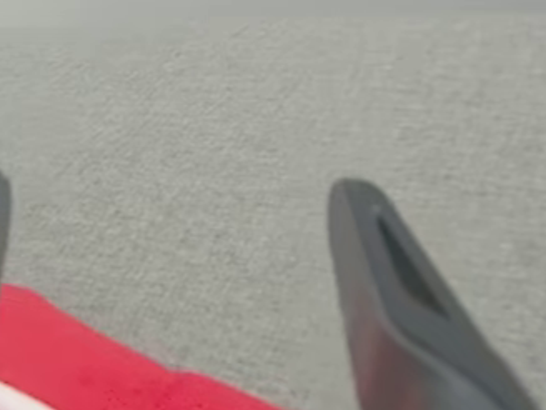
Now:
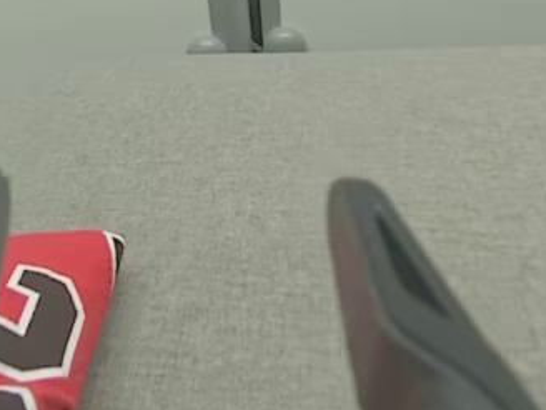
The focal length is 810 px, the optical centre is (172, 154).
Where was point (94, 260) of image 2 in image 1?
out of view
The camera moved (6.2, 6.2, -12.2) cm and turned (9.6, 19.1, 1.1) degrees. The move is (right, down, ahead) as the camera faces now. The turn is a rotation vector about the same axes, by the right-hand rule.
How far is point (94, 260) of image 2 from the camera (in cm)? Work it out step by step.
In image 1: out of view, so can't triangulate
Estimated depth ≈ 25.6 cm
